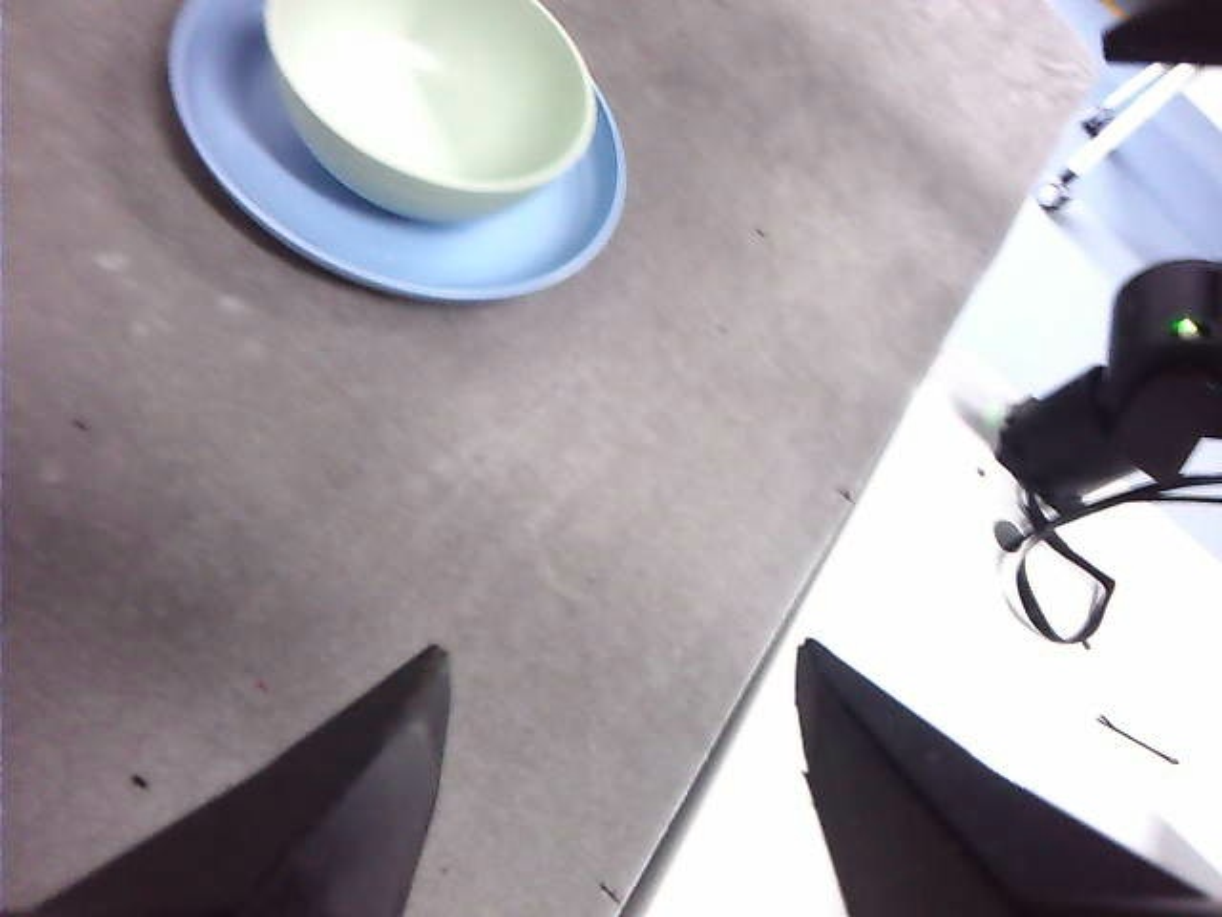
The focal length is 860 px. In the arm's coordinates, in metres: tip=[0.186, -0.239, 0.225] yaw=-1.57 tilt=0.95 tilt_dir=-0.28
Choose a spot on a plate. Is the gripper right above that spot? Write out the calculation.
Plate: at (499, 258)
Going straight down, the gripper lands at: (402, 848)
Gap right in the image ~ 0.008 m
Gap up in the image ~ 0.246 m
Image right, in the arm's axes = (cos(yaw), sin(yaw)) = (cos(-1.57), sin(-1.57)) = (0.001, -1.000)
Image up, in the arm's axes = (-sin(yaw), cos(yaw)) = (1.000, 0.001)
Move = gap right * image right + gap up * image up = 0.008 * (0.001, -1.000) + 0.246 * (1.000, 0.001) = (0.246, -0.008) m
New position = tip + move = (0.186, -0.239) + (0.246, -0.008) = (0.432, -0.247) m
Distance to move = sqrt(0.246**2 + (-0.008)**2) = 0.246 m
Lined up (within 0.02 m)? 0.246 >= 0.02, so no
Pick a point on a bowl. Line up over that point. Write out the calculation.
Bowl: at (430, 100)
Going straight down, the gripper lands at: (402, 848)
Gap right in the image ~ -0.034 m, after correcting for the viewing angle (in raw pixels, the point is right of the landing spot)
Gap up in the image ~ 0.329 m
Image right, in the arm's axes = (cos(yaw), sin(yaw)) = (cos(-1.57), sin(-1.57)) = (0.001, -1.000)
Image up, in the arm's axes = (-sin(yaw), cos(yaw)) = (1.000, 0.001)
Move = gap right * image right + gap up * image up = -0.034 * (0.001, -1.000) + 0.329 * (1.000, 0.001) = (0.329, 0.034) m
New position = tip + move = (0.186, -0.239) + (0.329, 0.034) = (0.515, -0.205) m
Distance to move = sqrt(0.329**2 + 0.034**2) = 0.331 m
Lined up before the move (within 0.02 m)? 0.331 >= 0.02, so no
